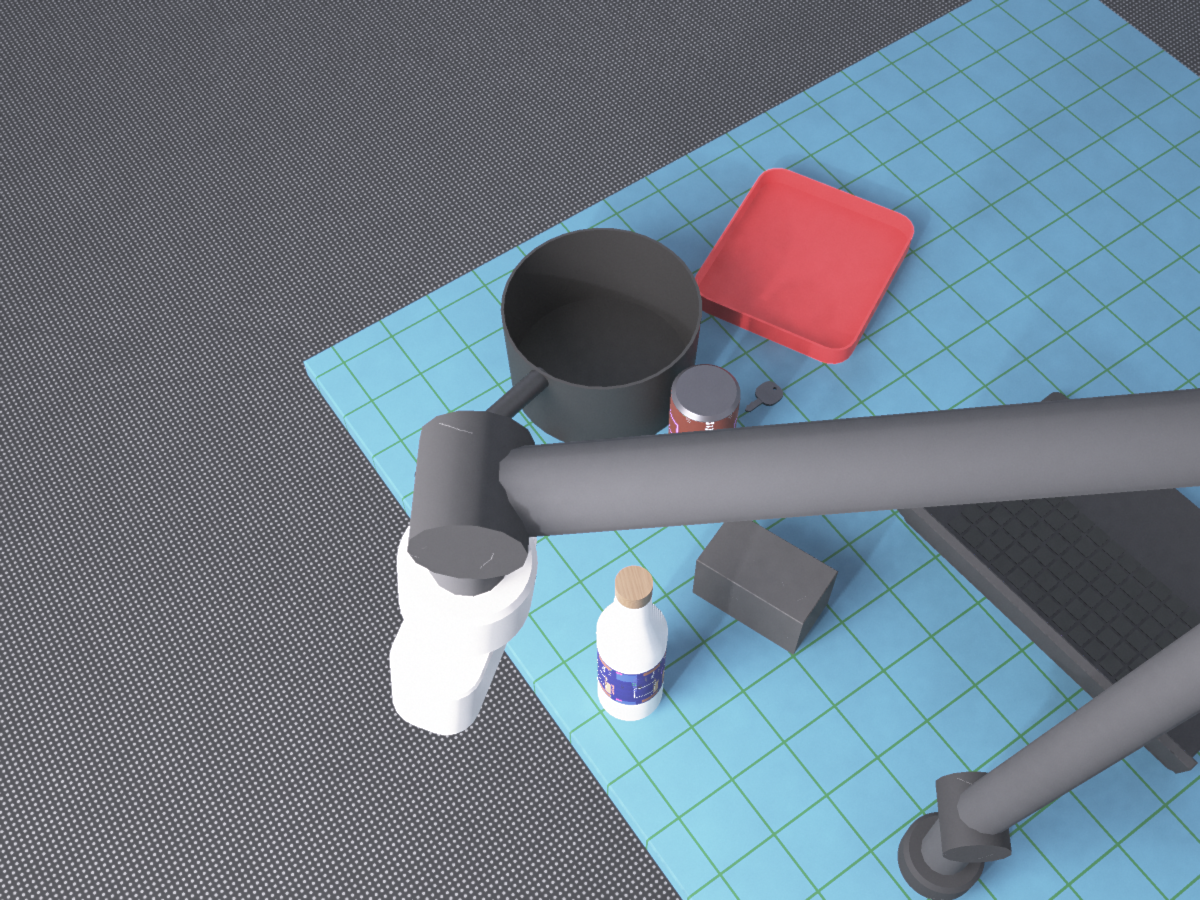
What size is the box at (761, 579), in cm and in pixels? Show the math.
Actual size ≈ 12.0 cm
Edge pixels: (707, 546), (819, 615)
Size in the image = √((819 - 707)² + (615 - 546)²) = 132 px
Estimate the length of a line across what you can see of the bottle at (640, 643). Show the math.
Actual size ≈ 5.7 cm
Edge pixels: (597, 643), (666, 643)
Size in the image = 666 - 597 = 69 px
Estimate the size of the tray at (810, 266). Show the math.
Actual size ≈ 19.3 cm
Edge pixels: (725, 229), (882, 297)
Size in the image = √((882 - 725)² + (297 - 229)²) = 171 px
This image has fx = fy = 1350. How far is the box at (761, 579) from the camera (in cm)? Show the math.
Depth = focal length × actual size / size in the image = 1350 × 12.0 / 132 = 122.7 cm
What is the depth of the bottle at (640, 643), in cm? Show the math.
Depth = focal length × actual size / size in the image = 1350 × 5.7 / 69 = 111.5 cm
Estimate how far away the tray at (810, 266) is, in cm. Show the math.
Depth = focal length × actual size / size in the image = 1350 × 19.3 / 171 = 152.4 cm
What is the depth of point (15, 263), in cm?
252.7
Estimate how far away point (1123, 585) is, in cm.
128.8
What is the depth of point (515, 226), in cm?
256.5
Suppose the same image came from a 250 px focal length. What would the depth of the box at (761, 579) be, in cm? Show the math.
Depth = focal length × actual size / size in the image = 250 × 12.0 / 132 = 22.7 cm
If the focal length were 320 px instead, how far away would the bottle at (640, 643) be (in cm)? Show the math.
Depth = focal length × actual size / size in the image = 320 × 5.7 / 69 = 26.4 cm
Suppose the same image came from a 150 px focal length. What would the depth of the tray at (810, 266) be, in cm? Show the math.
Depth = focal length × actual size / size in the image = 150 × 19.3 / 171 = 16.9 cm
